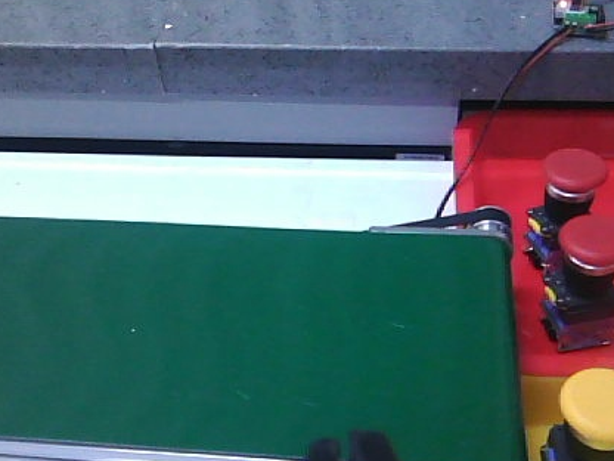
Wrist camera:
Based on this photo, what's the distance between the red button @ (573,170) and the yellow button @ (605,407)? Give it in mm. 169 millimetres
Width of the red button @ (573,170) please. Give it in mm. 35 millimetres
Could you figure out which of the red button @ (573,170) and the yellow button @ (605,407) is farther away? the red button
